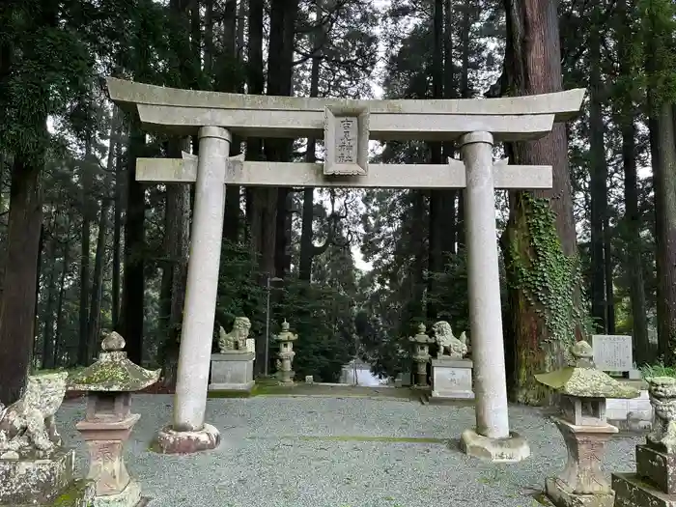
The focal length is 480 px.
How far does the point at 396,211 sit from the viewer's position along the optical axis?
19.5 meters

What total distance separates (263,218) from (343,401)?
22.7 feet

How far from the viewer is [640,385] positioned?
250 inches

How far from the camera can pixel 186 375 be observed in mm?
4914

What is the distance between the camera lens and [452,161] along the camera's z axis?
5324 millimetres

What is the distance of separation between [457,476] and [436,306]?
7.47 meters

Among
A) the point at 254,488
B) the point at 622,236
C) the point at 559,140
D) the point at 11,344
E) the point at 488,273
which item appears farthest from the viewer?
the point at 622,236

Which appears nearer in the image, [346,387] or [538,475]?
[538,475]

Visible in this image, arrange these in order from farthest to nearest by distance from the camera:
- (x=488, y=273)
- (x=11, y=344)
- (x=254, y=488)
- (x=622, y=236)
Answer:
(x=622, y=236) → (x=11, y=344) → (x=488, y=273) → (x=254, y=488)

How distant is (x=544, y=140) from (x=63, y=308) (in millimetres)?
26701

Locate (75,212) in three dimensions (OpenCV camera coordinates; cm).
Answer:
(-1083, -168, 1981)

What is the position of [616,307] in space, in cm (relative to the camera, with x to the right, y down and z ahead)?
(1231, 239, 2119)

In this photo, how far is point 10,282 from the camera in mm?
6969

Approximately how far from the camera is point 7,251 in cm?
706

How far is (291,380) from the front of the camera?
9.47m

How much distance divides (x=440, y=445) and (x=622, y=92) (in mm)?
7455

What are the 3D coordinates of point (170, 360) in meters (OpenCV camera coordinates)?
(-3.15, 2.01, 9.01)

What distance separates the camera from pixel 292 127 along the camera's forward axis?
17.5 ft

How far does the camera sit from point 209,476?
417 cm

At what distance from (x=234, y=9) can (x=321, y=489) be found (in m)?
13.8

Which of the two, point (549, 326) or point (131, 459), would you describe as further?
point (549, 326)

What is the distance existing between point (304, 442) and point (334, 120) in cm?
358

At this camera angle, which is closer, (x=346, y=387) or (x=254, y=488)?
(x=254, y=488)
